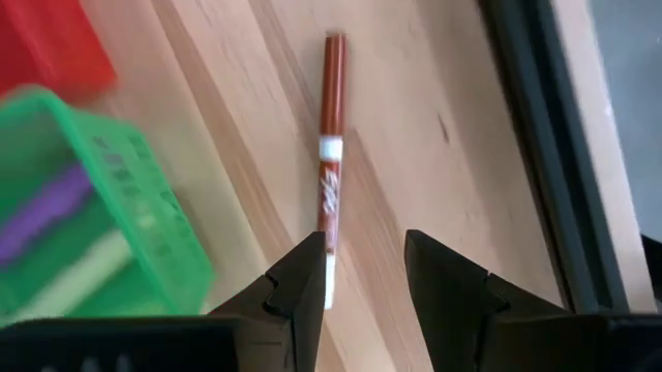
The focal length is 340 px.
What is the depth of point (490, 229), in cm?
16.8
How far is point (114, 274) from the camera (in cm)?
18.1
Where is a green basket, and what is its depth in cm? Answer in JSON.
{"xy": [95, 137], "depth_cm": 12.2}
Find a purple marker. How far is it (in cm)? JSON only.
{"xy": [60, 196], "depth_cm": 16.0}
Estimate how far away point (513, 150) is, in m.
0.159
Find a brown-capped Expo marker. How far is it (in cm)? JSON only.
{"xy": [332, 128], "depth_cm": 15.4}
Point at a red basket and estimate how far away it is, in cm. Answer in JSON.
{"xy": [54, 57], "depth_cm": 12.5}
